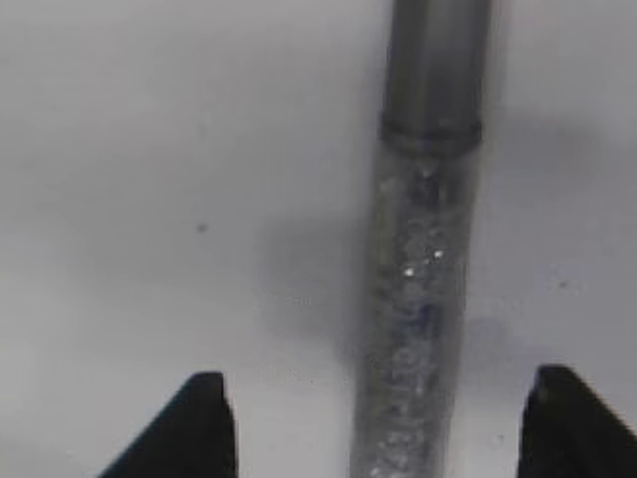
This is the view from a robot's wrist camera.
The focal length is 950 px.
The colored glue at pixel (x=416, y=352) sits 17 mm from the gripper's fingertips.
